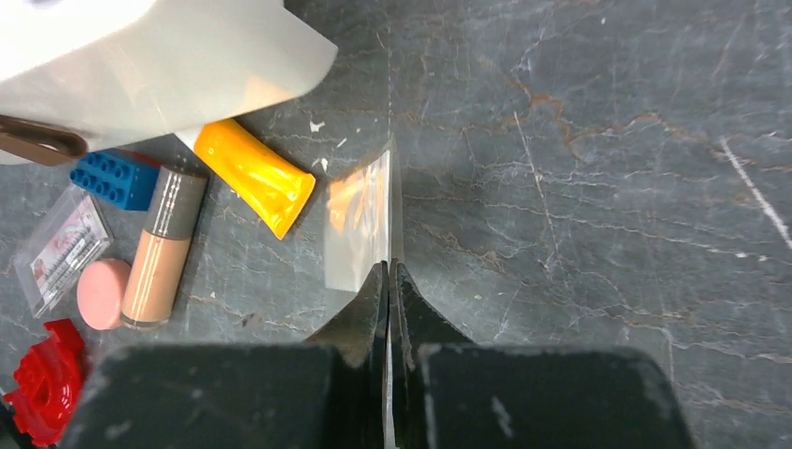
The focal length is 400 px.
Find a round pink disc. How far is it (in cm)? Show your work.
Pixel: (106, 273)
Endpoints: (94, 327), (108, 259)
Apparent span = sqrt((108 - 94)**2 + (327 - 259)**2) = 69 px
True span ~ 5.6 cm
Distance = focal length * true span / apparent span = 400 * 5.6 / 69 = 32.5 cm
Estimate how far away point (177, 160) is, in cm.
30.5
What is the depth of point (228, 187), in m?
0.284
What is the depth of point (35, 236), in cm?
37.8
